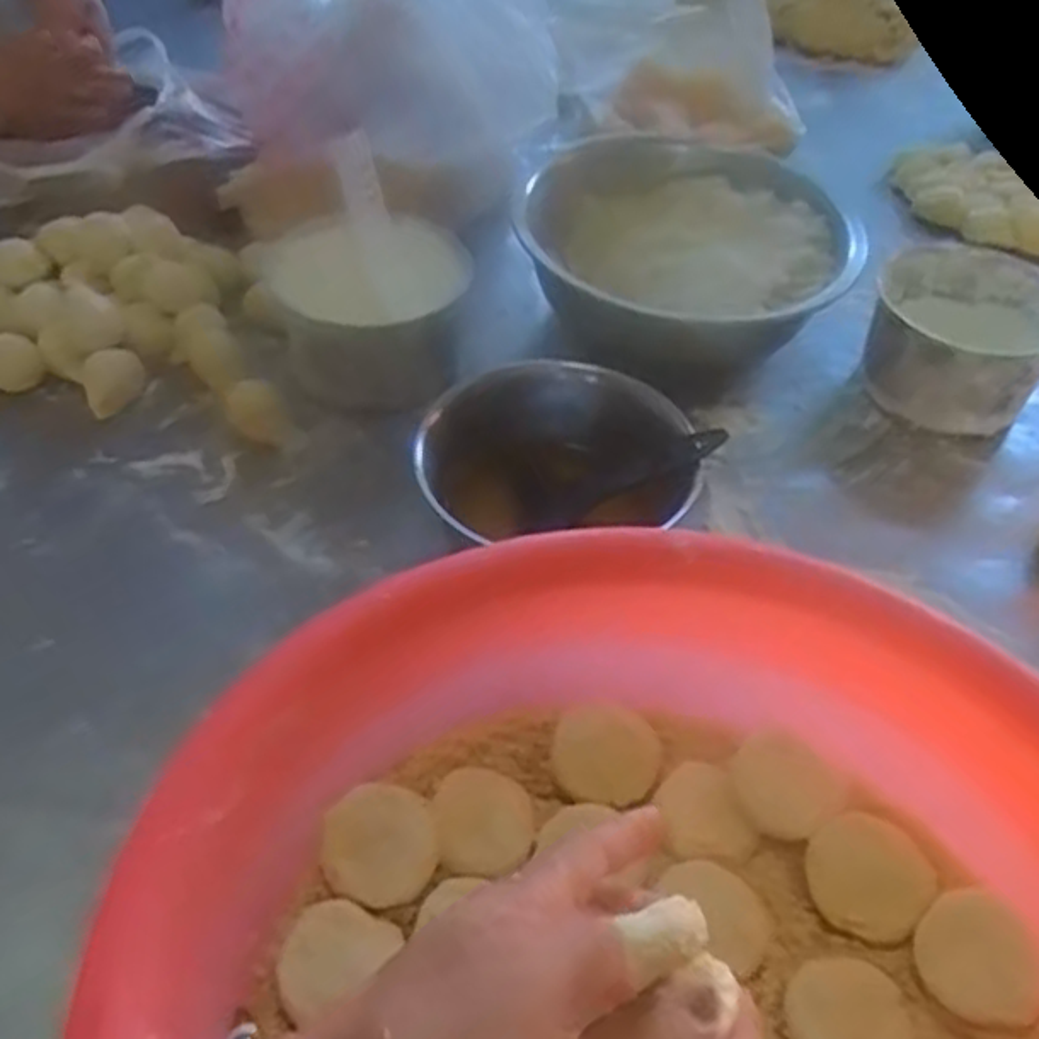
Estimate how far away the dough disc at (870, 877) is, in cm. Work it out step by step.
Edge pixels: (870, 813), (871, 943)
Physical size ≈ 6.3 cm
Size in the image = √((871 − 870)² + (943 − 813)²) = 130 px
Focal length ≈ 990 px
Depth = focal length × physical size ÷ size in the image = 990 × 6.3 ÷ 130 = 48.0 cm
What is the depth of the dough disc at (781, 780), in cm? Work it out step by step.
Edge pixels: (740, 745), (819, 824)
Physical size ≈ 5.9 cm
Size in the image = √((819 − 740)² + (824 − 745)²) = 112 px
Depth = focal length × physical size ÷ size in the image = 990 × 5.9 ÷ 112 = 52.2 cm
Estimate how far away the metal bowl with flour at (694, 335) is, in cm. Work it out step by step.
Edge pixels: (511, 218), (862, 271)
Physical size ≈ 30.7 cm
Size in the image = √((862 − 511)² + (271 − 218)²) = 355 px
Depth = focal length × physical size ÷ size in the image = 990 × 30.7 ÷ 355 = 85.6 cm
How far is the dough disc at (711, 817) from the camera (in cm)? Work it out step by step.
Edge pixels: (687, 760), (739, 863)
Physical size ≈ 5.8 cm
Size in the image = √((739 − 687)² + (863 − 760)²) = 115 px
Depth = focal length × physical size ÷ size in the image = 990 × 5.8 ÷ 115 = 49.9 cm
